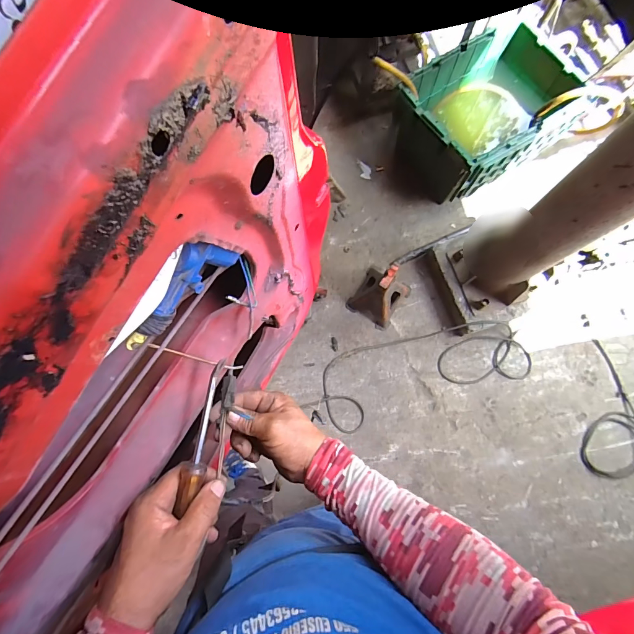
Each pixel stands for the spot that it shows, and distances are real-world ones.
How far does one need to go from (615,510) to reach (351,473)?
4.559 feet

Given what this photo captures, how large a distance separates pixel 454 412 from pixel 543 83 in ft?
4.35

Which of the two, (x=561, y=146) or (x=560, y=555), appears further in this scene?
(x=561, y=146)

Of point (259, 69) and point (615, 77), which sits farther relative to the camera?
point (615, 77)

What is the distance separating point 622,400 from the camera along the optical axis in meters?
1.29

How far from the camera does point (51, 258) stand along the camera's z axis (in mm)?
119

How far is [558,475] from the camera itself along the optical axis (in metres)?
1.22

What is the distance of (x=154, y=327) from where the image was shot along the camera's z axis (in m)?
0.26

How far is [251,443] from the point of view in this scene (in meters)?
0.39

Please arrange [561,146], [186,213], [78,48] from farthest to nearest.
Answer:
[561,146] → [186,213] → [78,48]

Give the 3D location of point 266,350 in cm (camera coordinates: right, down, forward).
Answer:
(-8.0, 5.3, 55.3)

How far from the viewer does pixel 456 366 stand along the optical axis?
52.56 inches

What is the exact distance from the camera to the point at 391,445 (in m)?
1.25

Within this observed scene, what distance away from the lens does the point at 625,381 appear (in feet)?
4.44

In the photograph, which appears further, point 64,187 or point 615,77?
point 615,77

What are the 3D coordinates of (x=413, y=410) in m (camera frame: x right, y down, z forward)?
(0.357, 0.343, 1.287)

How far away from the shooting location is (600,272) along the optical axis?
133.3cm

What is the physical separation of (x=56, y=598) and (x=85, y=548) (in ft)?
0.12

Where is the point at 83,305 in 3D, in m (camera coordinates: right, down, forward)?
(-0.097, -0.005, 0.145)

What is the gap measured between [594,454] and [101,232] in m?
1.64

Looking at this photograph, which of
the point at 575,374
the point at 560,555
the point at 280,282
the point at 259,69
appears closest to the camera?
the point at 259,69

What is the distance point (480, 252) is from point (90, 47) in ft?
4.20

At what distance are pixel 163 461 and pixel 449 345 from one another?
120.4cm
